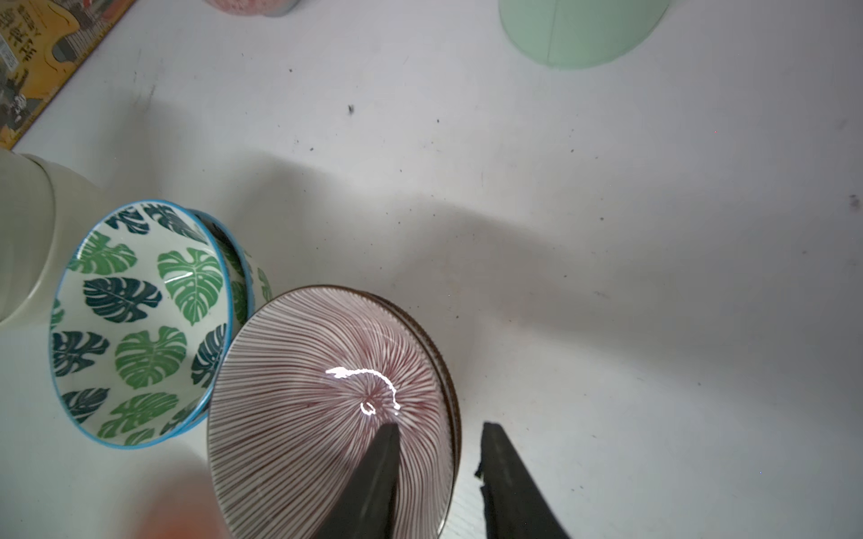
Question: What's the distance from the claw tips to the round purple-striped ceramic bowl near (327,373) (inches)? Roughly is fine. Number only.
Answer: 3

